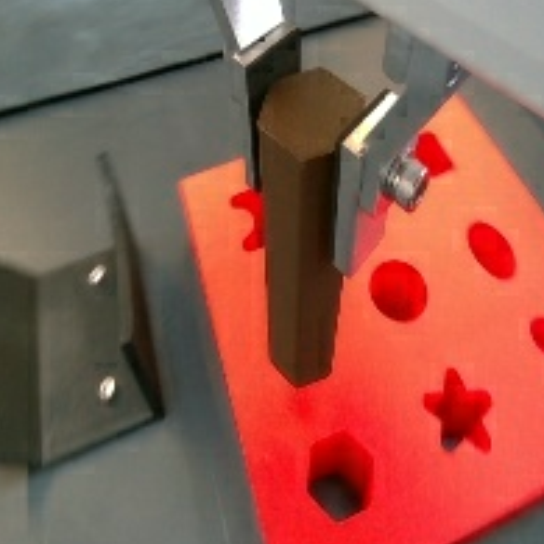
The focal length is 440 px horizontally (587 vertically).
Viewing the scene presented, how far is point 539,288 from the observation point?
262 millimetres

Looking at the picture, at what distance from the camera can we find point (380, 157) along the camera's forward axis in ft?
0.369

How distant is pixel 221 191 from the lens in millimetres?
311

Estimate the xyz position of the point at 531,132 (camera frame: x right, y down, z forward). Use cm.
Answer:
(24.4, -9.9, 40.2)

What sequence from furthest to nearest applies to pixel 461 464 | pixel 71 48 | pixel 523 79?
pixel 71 48 > pixel 461 464 > pixel 523 79

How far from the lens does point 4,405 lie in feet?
0.881

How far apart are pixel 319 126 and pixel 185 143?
30.7cm

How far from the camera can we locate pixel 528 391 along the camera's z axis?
0.232 meters

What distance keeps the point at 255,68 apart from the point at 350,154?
0.036 m

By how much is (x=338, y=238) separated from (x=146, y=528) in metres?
0.196

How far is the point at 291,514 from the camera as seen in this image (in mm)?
208

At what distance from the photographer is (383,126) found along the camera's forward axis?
0.112m

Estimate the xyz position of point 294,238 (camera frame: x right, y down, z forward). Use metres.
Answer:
(0.007, -0.008, 0.136)

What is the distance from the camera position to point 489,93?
431 mm

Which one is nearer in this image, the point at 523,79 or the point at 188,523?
the point at 523,79

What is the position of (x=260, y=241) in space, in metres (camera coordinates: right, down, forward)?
(-0.008, -0.016, 0.308)

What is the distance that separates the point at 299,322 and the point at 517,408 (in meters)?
0.144

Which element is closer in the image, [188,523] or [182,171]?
[188,523]

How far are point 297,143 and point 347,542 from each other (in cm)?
15.0

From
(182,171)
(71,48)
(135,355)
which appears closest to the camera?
(135,355)

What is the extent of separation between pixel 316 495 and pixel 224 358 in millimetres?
83

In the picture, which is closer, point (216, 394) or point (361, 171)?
point (361, 171)

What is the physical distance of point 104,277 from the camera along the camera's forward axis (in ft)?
1.091
